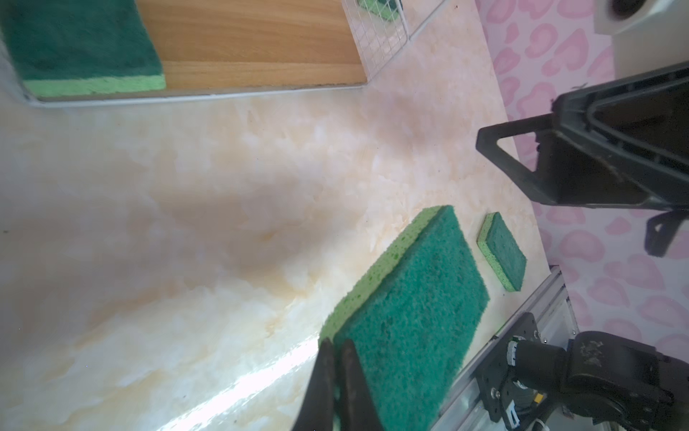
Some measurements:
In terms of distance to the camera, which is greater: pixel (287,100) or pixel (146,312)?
pixel (287,100)

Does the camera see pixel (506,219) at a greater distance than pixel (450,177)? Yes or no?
yes

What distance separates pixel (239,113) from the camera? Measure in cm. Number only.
22.1

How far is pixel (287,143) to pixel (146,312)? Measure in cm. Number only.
17.1

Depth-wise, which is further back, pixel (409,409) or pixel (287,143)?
pixel (287,143)

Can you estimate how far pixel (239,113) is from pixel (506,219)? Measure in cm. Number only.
50.1

